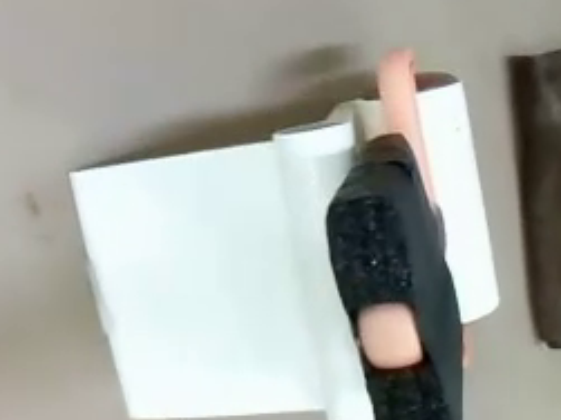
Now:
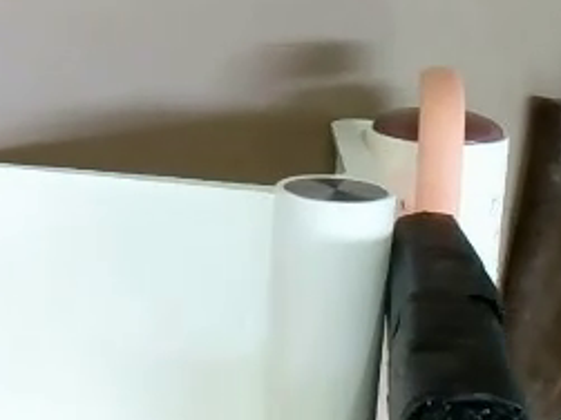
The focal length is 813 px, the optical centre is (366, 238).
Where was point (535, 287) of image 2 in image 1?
[548, 210]
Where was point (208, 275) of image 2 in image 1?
[247, 207]
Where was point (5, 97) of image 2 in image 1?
[98, 125]
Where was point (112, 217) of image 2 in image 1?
[180, 183]
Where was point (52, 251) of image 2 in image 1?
[146, 216]
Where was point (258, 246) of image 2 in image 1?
[273, 179]
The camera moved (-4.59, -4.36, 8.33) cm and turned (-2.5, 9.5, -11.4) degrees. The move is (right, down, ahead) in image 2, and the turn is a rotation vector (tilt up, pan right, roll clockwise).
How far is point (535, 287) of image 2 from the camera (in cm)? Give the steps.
In image 1: (548, 210)
Lens distortion: small
Corrected for the turn = (548, 210) rotated by (2.5, -9.5, 11.4) degrees = (417, 198)
Shift in x = 417 - 535 = -118 px
Pixels from centre = 417 - 366 = 51 px
Depth = (focal length * move right - pixels from centre * move ahead) / shift = (813 * (-4.59) - 51 * 8.33) / (-118) = (-3731.67 - 424.83) / (-118) = -4156.5 / (-118) = 35.2 cm
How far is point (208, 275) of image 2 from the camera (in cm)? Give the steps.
In image 1: (247, 207)
Lens distortion: small
Corrected for the turn = (247, 207) rotated by (2.5, -9.5, 11.4) degrees = (117, 132)
Shift in y = 132 - 275 = -143 px
Pixels from centre = 132 - 238 = -106 px
Depth = (focal length * move down - pixels from centre * move ahead) / shift = (813 * (-4.36) - (-106) * 8.33) / (-143) = (-3544.68 - (-882.98)) / (-143) = -2661.7 / (-143) = 18.6 cm
